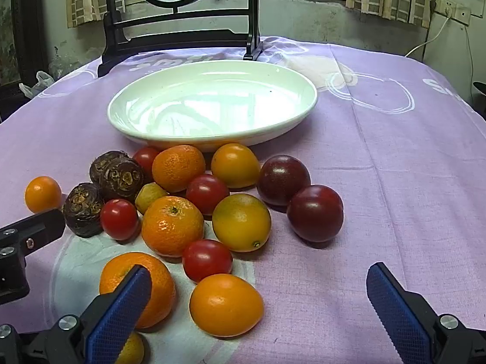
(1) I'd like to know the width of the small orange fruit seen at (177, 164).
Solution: 41mm
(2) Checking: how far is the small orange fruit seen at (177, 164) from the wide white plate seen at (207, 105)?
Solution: 160mm
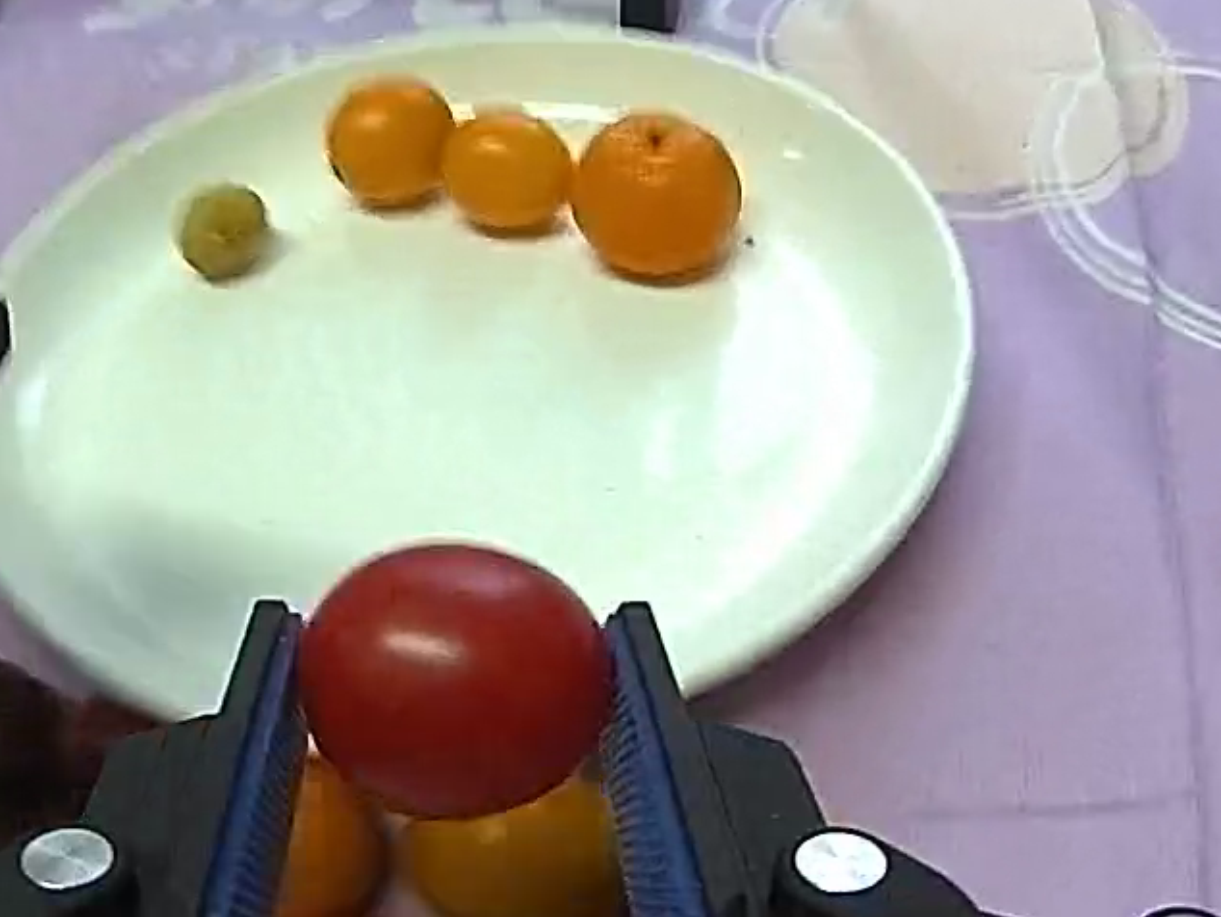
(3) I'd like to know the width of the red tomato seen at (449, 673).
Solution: 30mm
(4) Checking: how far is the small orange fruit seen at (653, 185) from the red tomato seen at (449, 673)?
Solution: 215mm
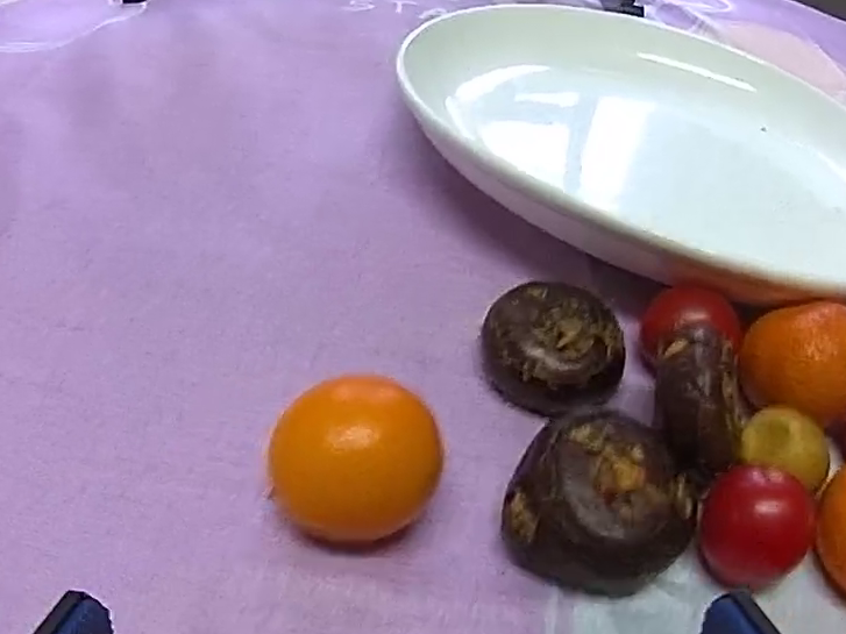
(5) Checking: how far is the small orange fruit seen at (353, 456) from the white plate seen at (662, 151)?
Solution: 235mm
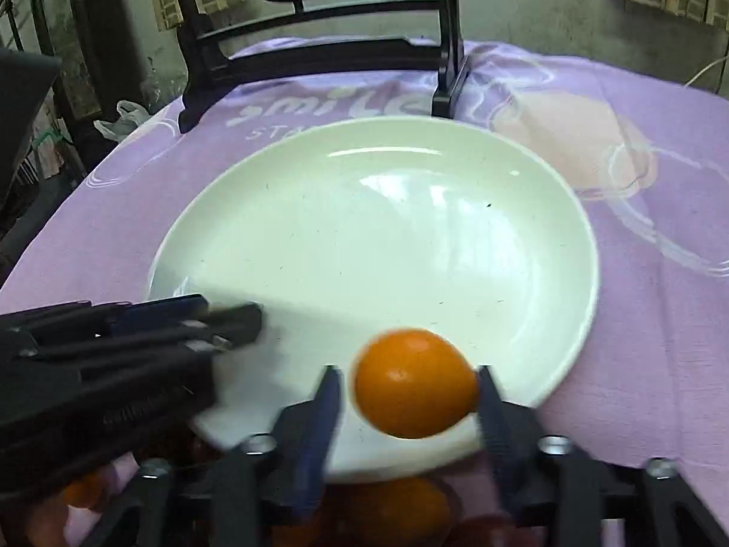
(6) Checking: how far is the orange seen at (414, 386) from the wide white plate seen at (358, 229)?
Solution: 151mm
